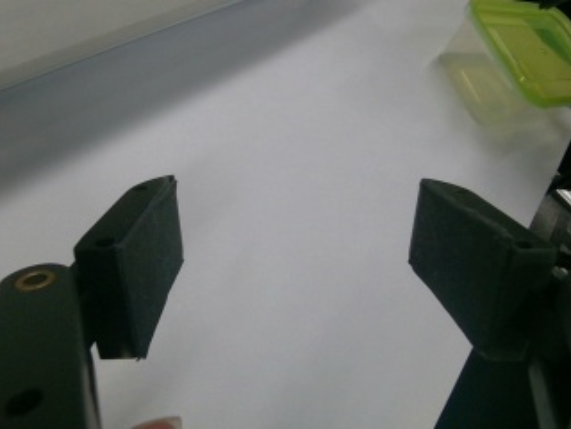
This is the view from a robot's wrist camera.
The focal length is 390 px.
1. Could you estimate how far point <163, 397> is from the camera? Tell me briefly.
About 6.2 inches from the camera.
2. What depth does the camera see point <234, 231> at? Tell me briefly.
Estimated at 8.0 inches.
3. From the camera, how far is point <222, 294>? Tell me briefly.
7.3 inches or so.
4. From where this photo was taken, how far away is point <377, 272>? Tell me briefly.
Somewhere near 9.1 inches.
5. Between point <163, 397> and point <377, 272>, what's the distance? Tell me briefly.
5.3 inches
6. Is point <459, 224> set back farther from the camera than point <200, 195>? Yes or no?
No
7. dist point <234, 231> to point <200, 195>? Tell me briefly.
About 1.0 inches, straight-line.
